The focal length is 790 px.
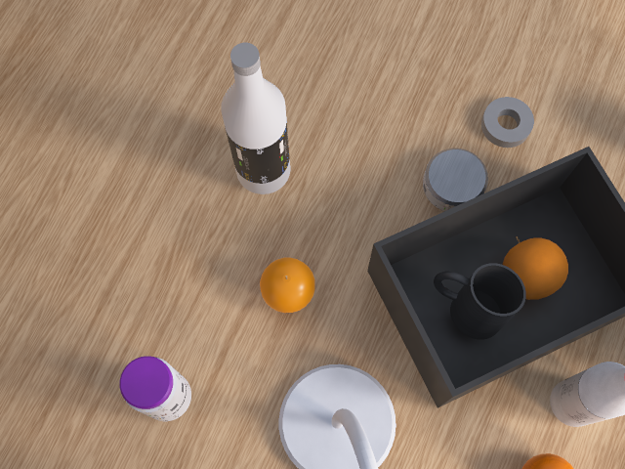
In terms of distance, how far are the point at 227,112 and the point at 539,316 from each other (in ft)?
1.59

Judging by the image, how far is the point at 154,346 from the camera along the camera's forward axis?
1.03m

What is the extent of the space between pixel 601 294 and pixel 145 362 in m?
0.59

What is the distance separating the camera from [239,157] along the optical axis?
0.99 m

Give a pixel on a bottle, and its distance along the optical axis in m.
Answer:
(256, 124), 0.905 m

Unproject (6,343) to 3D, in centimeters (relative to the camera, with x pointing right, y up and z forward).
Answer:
(-40.0, -14.2, 103.0)

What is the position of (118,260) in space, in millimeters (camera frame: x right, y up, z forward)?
(-262, -35, 1065)

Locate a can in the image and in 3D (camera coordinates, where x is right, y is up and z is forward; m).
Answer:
(454, 178), at (0.191, 0.076, 1.062)

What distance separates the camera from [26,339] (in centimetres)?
103.1

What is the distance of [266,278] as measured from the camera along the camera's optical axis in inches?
39.27

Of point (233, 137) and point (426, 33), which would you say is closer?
point (233, 137)

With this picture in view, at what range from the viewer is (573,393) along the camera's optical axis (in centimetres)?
91.0

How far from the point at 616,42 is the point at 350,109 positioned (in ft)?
1.35

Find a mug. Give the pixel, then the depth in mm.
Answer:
(490, 291), 1011 mm

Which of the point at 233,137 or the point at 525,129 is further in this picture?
the point at 525,129

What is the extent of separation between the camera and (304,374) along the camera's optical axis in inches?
39.45

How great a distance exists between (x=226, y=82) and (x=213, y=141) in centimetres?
9.5

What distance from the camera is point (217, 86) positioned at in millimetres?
1147

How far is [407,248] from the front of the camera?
1.02m

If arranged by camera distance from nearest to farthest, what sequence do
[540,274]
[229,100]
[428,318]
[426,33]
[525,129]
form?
[229,100] < [540,274] < [428,318] < [525,129] < [426,33]
